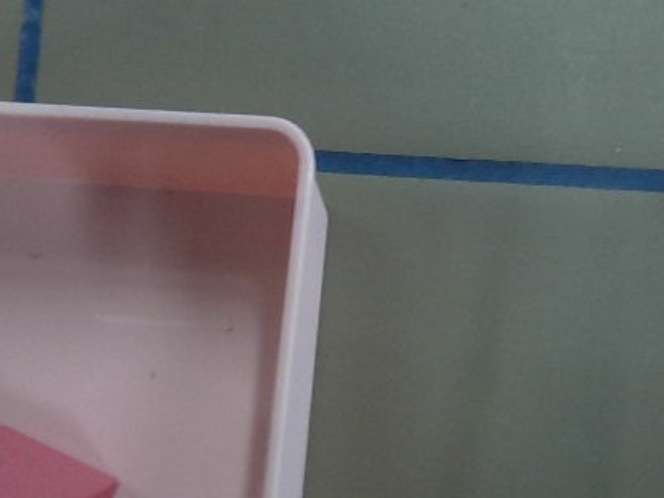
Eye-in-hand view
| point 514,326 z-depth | 0.327 meters. |
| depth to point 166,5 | 0.361 meters. |
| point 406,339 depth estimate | 0.333 meters. |
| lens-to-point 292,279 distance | 0.235 meters. |
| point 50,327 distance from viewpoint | 0.354 meters. |
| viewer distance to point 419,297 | 0.333 meters. |
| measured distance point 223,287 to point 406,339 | 0.087 meters. |
